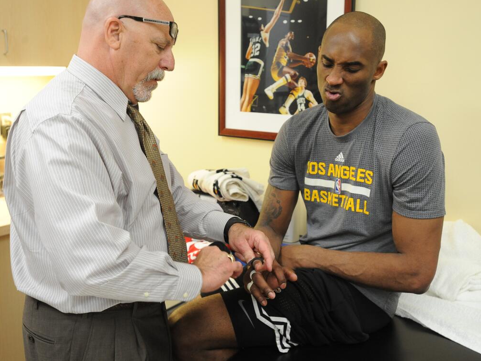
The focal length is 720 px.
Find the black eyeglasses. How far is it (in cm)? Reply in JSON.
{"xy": [169, 23], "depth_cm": 155.4}
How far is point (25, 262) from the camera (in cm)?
150.4
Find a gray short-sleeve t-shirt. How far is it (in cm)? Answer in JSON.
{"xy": [360, 179], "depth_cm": 174.2}
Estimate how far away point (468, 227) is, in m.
2.043
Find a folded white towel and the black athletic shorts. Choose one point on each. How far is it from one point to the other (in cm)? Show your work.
Folded white towel: pixel (464, 265), depth ≈ 195.4 cm
Black athletic shorts: pixel (305, 314), depth ≈ 169.8 cm
Difference across the image ≈ 45.9 cm
Depth difference = 195.4 − 169.8 = 25.6 cm
Distance = √(difference across the image² + depth difference²) = √(45.9² + 25.6²) = 52.6 cm
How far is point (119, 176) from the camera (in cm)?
144.4
